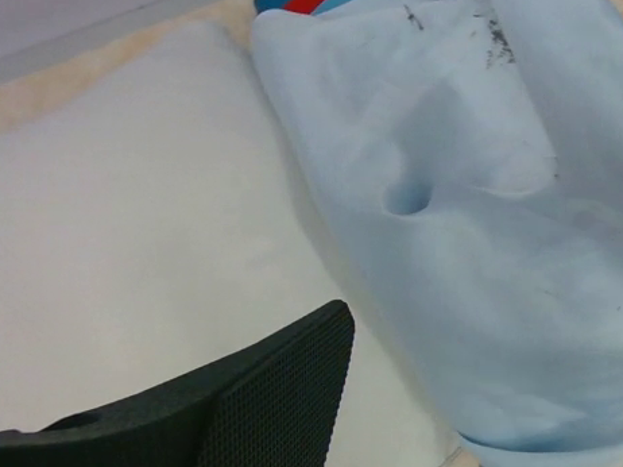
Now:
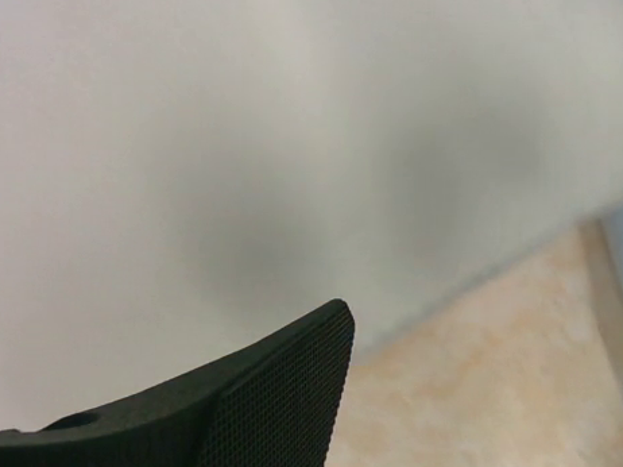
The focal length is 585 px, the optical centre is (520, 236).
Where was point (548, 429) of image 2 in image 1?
out of view
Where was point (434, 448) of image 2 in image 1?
out of view
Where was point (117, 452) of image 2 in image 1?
on the gripper
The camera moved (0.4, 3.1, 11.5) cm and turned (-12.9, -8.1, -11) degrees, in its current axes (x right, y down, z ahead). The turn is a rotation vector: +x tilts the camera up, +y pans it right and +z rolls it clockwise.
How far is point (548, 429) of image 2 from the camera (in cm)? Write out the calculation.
Match in image 1: out of view, so can't triangulate
Depth by eye: about 32.9 cm
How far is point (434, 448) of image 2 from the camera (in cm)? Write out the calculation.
Match in image 1: out of view, so can't triangulate
Depth by eye: about 32.3 cm
